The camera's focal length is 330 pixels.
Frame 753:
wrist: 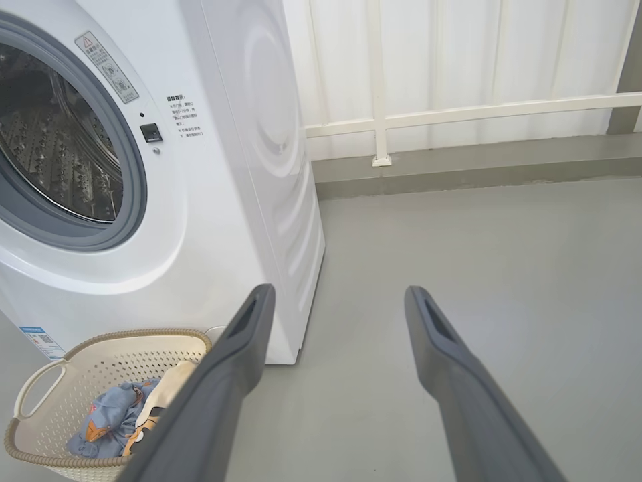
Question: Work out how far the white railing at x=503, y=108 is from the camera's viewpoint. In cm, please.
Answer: roughly 110.1 centimeters

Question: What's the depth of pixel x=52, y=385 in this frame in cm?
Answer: roughly 55.3 centimeters

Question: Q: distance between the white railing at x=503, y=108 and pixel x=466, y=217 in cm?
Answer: roughly 43.6 centimeters

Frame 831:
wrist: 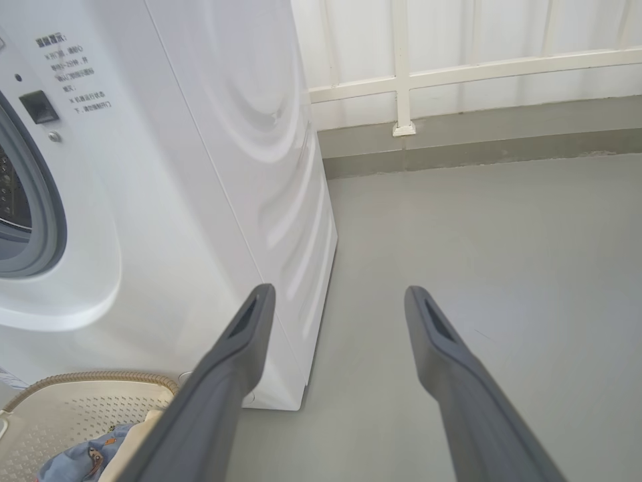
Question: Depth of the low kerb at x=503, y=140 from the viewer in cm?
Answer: roughly 90.3 centimeters

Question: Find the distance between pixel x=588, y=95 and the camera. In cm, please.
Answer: roughly 99.2 centimeters

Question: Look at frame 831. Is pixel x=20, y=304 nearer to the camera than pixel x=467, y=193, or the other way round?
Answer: pixel x=20, y=304

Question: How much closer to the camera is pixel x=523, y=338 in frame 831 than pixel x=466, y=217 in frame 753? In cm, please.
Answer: 48.7 centimeters

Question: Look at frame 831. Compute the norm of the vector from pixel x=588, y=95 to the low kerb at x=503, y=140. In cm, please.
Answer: roughly 38.6 centimeters

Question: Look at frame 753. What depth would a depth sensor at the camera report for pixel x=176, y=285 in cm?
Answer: roughly 54.1 centimeters

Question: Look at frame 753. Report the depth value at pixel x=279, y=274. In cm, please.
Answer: roughly 56.7 centimeters

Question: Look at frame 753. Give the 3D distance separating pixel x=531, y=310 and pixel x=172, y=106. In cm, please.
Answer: roughly 71.1 centimeters

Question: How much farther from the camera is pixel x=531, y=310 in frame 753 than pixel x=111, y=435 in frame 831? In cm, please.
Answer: 18.8 centimeters

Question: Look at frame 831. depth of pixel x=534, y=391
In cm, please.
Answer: roughly 43.9 centimeters

